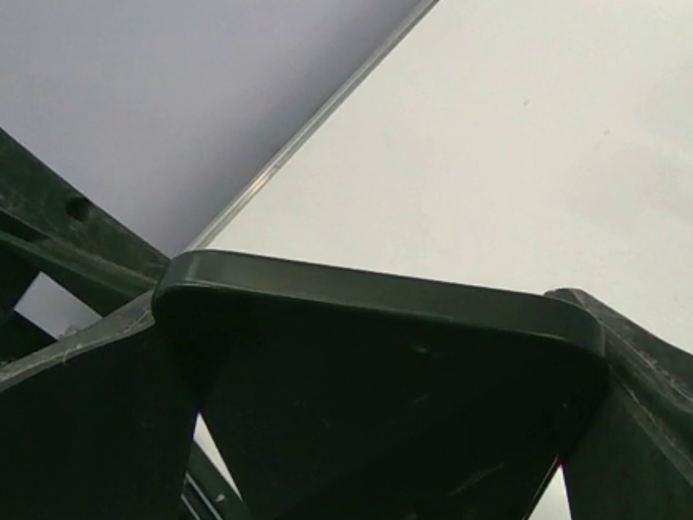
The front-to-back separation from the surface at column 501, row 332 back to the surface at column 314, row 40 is 69.8 cm.
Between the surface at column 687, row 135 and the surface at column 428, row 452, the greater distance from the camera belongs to the surface at column 687, row 135.
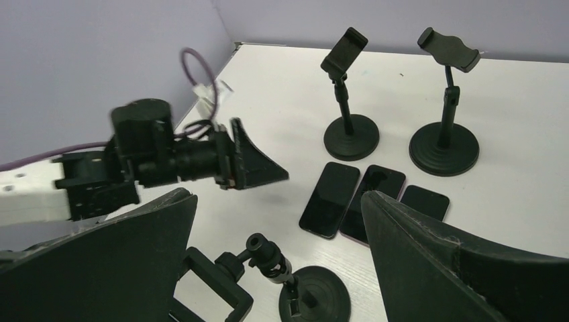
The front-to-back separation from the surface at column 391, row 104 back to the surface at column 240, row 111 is 15.1 cm.
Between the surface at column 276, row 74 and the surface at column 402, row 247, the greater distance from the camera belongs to the surface at column 276, row 74.
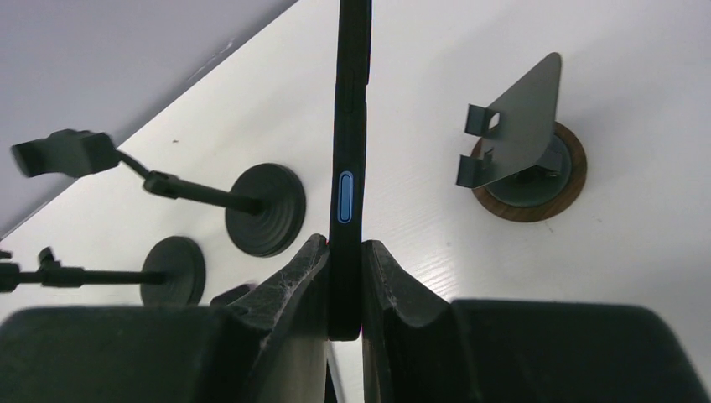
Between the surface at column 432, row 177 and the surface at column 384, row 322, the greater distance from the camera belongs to the surface at column 432, row 177.
